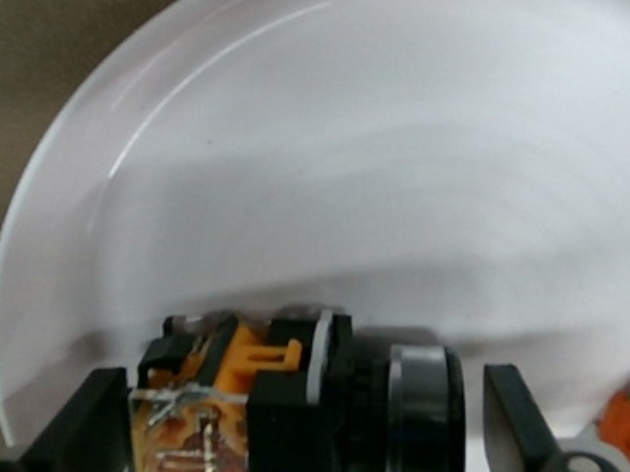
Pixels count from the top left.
Lateral shift needed to align the end effector with the white plate at [507, 138], in mm?
44 mm right
As the gripper's camera sees it, which way, up or down, to aim at the white plate at [507, 138]?
up
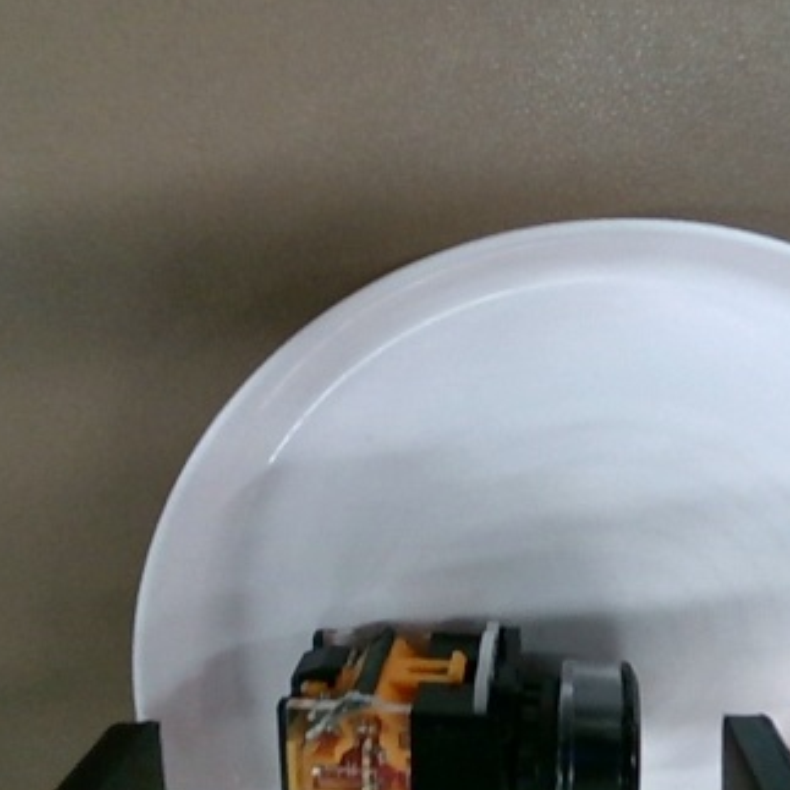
Lateral shift needed to align the end effector with the white plate at [681, 448], in mm?
46 mm right
As the gripper's camera sees it, which way, up or down, to aim at the white plate at [681, 448]?
up
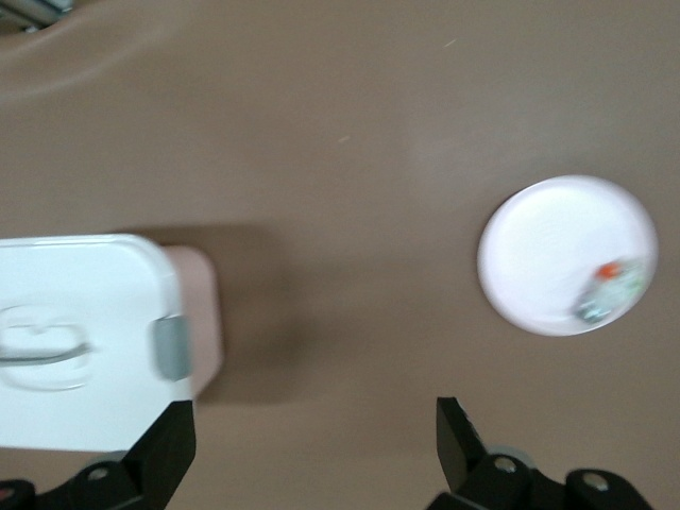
Lateral shift needed to align the end effector with the white plate at [565, 225], in mm?
279 mm right
As the gripper's camera sees it, which way, up or down, to aim at the white plate at [565, 225]?
up
